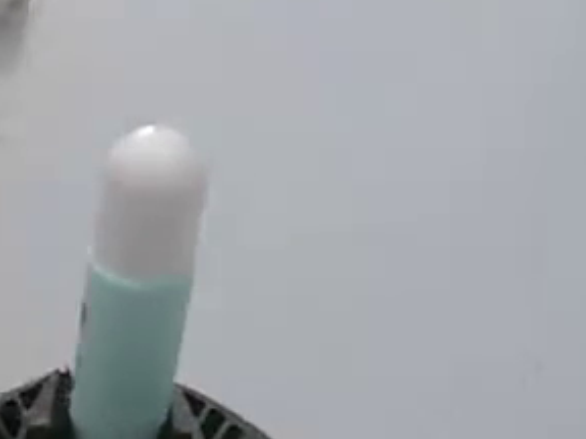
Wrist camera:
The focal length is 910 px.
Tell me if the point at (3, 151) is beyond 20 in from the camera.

yes

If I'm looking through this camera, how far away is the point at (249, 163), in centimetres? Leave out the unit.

54.1

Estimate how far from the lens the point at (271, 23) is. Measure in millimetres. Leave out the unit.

527

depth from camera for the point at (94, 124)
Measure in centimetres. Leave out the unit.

58.9

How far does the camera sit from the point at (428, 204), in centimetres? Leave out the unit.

49.4

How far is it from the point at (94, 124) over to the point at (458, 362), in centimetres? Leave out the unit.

27.2

